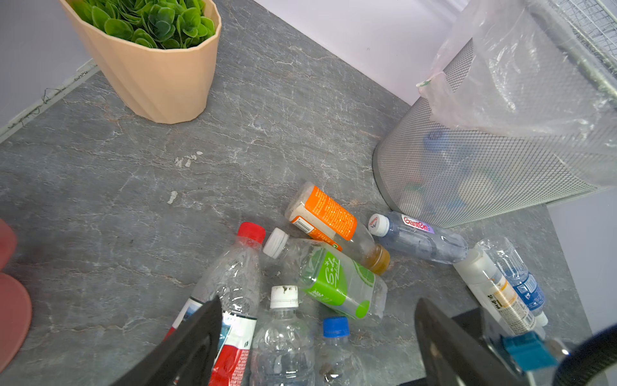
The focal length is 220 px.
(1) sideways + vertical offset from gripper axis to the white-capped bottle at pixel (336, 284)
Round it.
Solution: 3cm right; 12cm down
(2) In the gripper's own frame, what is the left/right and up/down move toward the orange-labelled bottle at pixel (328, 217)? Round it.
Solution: 2cm right; 7cm down
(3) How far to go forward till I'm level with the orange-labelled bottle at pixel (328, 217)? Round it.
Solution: 18cm
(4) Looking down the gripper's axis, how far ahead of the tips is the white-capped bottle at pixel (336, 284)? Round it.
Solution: 12cm
